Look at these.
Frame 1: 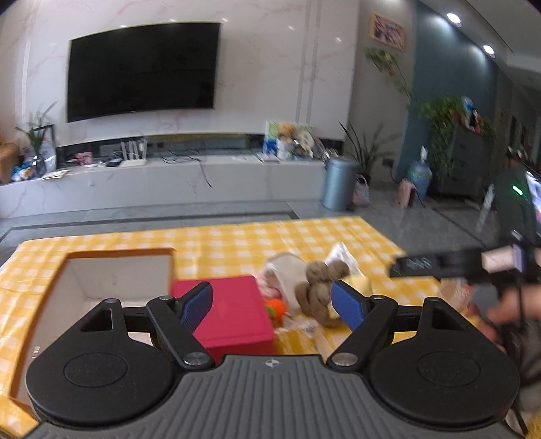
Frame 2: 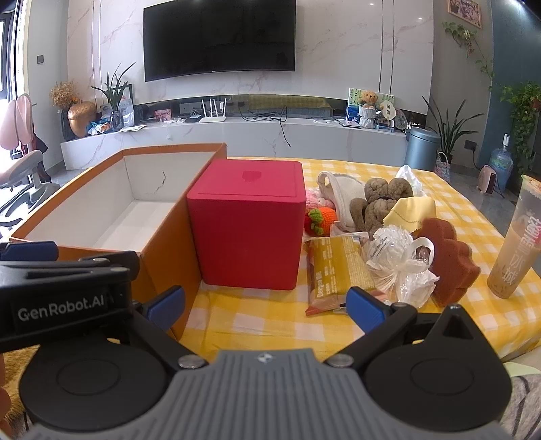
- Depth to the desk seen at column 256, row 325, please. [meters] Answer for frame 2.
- 0.24 meters
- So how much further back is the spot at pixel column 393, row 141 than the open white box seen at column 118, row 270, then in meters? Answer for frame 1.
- 1.87 meters
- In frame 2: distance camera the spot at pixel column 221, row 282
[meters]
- 0.28 meters
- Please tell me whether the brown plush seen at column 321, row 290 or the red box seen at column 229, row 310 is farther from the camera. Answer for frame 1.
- the brown plush
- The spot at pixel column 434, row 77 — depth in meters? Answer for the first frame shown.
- 1.93 meters
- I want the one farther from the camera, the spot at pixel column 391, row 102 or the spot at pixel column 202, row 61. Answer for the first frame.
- the spot at pixel column 391, row 102
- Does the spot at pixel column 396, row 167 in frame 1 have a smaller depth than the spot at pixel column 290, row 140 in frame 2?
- no
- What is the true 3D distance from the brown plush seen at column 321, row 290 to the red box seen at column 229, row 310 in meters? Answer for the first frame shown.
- 0.19 meters
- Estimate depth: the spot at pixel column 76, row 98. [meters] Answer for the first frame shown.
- 1.24 meters
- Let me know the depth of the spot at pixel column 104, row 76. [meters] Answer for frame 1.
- 1.25 meters
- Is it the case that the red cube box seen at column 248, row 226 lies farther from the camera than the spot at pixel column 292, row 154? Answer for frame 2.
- no
